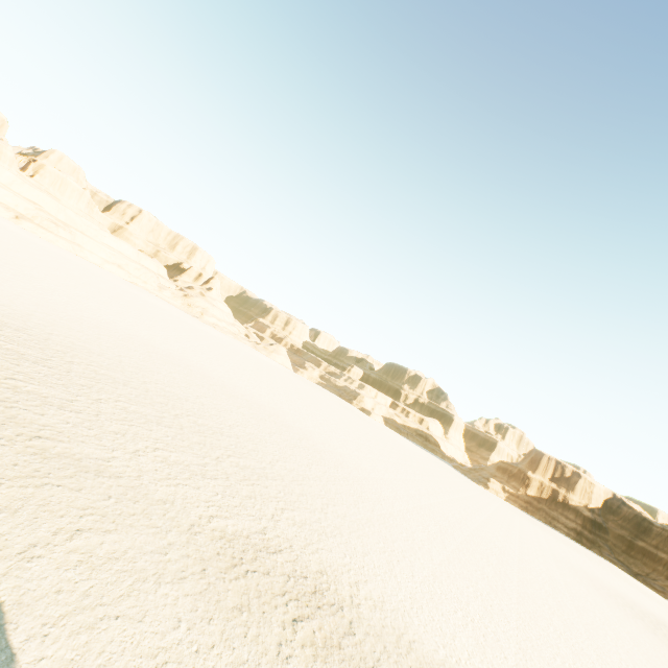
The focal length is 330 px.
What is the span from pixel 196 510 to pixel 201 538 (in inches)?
45.6

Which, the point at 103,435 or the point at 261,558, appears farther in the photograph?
the point at 103,435

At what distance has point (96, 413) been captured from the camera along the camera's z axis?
1212cm

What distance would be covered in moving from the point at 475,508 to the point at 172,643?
44638 millimetres

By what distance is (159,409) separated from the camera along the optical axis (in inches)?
620

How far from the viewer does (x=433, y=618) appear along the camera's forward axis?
11.5 m

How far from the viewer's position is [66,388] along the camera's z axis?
1266 cm

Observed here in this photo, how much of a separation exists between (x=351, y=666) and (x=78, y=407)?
11.5m

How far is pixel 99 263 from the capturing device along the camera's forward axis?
7569cm

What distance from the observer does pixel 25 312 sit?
18.5 metres

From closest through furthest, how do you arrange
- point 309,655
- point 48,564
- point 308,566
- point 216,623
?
point 48,564, point 216,623, point 309,655, point 308,566

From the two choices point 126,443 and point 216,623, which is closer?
point 216,623

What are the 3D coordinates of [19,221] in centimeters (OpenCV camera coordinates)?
(-5750, -2050, 6103)

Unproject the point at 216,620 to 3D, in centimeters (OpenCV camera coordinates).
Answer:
(-239, 583, 680)

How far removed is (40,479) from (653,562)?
104206 millimetres

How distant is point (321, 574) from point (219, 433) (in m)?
9.07

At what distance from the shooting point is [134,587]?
6.50 meters

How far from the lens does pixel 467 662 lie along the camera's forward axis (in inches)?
400

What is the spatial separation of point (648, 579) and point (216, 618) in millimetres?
96971

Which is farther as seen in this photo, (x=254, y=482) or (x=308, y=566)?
(x=254, y=482)

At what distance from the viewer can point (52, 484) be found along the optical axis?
25.7ft

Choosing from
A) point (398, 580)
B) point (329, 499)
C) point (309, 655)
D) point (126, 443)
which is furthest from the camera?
point (329, 499)

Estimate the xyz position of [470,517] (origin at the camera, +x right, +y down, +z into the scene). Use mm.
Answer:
(13955, 18767, 34219)
